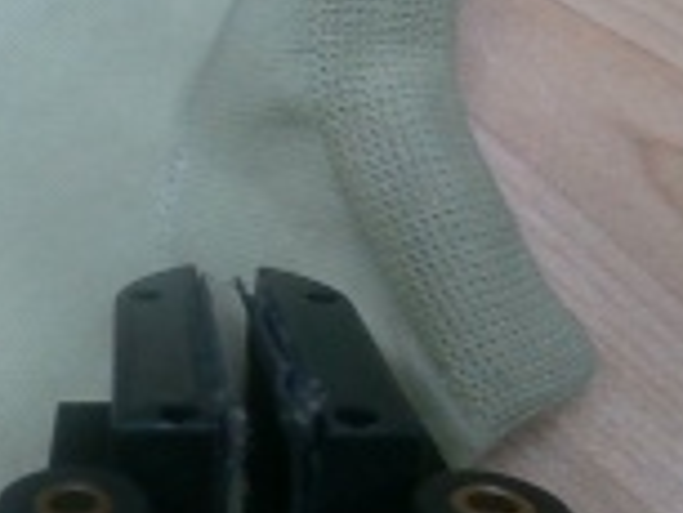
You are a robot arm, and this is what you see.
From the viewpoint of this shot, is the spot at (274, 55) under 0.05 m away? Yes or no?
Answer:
no
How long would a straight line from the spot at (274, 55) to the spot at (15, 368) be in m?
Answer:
0.042 m
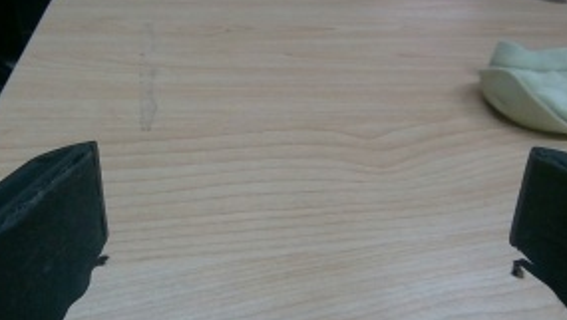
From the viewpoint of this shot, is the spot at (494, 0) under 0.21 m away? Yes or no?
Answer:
no
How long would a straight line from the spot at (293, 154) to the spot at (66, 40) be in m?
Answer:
0.202 m
